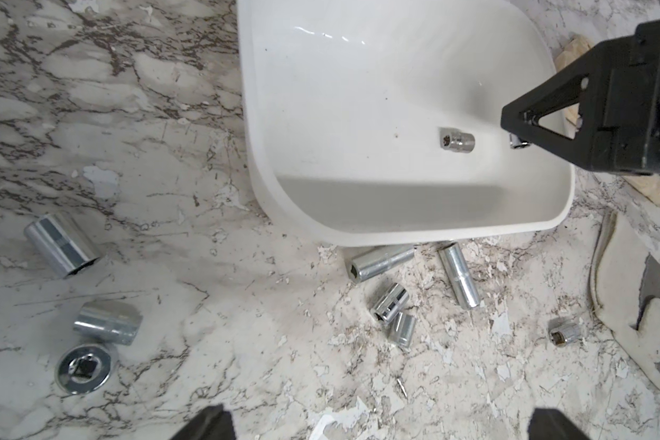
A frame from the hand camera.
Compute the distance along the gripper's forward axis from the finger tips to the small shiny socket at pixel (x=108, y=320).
6.5 centimeters.
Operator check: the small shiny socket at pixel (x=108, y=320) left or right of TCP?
Left.
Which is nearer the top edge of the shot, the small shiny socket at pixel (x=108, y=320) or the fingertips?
The small shiny socket at pixel (x=108, y=320).
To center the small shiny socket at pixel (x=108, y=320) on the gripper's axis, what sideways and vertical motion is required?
12.5 centimeters left, then 2.4 centimeters down.
